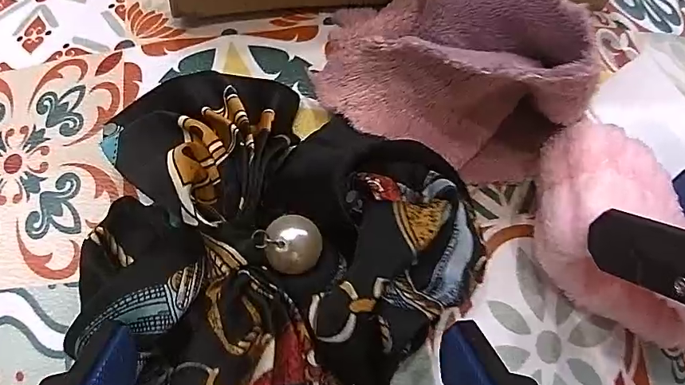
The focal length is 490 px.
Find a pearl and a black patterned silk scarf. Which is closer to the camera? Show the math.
Pearl: at (291, 241), depth ≈ 12.9 cm
Black patterned silk scarf: at (264, 375), depth ≈ 10.1 cm
Depths: 10.1 < 12.9
Closer: black patterned silk scarf
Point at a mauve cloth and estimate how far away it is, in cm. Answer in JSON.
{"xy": [473, 65], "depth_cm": 12.2}
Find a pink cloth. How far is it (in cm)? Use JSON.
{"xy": [596, 170], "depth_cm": 13.3}
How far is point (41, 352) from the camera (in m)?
0.137
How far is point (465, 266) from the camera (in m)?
0.130
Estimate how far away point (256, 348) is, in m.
0.107
